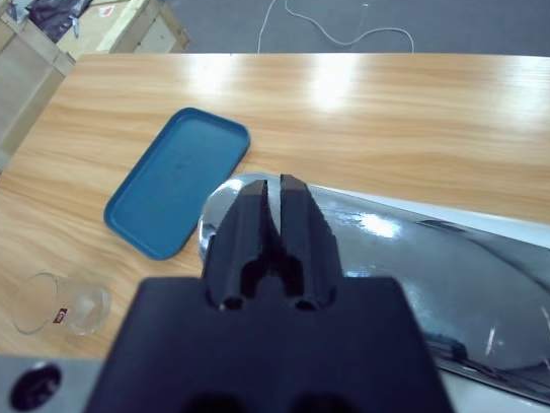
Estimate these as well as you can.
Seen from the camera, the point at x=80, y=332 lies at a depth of 38 centimeters.
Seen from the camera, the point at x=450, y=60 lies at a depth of 40 centimeters.
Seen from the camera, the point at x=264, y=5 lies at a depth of 177 centimeters.
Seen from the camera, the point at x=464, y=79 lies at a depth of 38 centimeters.
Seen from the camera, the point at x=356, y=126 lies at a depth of 40 centimeters.
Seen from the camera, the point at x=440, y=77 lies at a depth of 39 centimeters.
